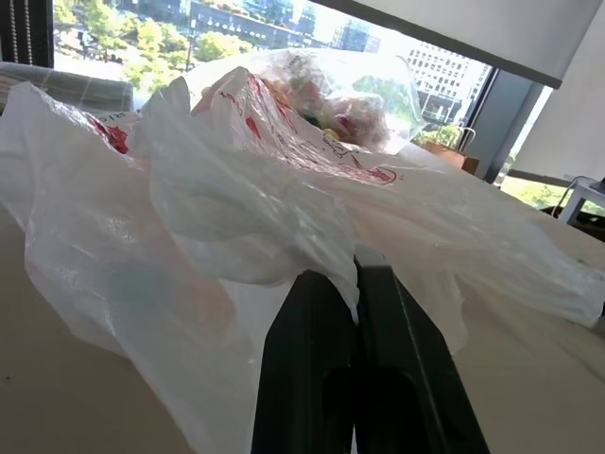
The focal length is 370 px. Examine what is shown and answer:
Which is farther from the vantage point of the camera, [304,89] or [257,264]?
[304,89]

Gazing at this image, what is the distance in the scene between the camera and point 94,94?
50.9cm

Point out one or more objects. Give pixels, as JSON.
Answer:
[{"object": "film", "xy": [255, 200]}]

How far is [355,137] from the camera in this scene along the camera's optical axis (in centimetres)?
59.7

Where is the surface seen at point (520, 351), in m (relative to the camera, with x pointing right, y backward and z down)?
(0.141, -0.241, 0.080)

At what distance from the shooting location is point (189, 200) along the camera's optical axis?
0.10 m

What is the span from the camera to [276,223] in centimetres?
8.9

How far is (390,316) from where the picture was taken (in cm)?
6.7

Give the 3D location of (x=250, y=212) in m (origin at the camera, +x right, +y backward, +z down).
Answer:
(-0.013, -0.092, -0.004)

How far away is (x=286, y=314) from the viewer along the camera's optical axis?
0.07 metres

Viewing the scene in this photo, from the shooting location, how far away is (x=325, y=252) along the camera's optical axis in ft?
0.27

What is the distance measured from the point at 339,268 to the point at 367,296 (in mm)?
10

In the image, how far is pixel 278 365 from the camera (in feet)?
0.21

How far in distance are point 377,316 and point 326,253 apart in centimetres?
2.0

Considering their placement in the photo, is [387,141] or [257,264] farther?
[387,141]
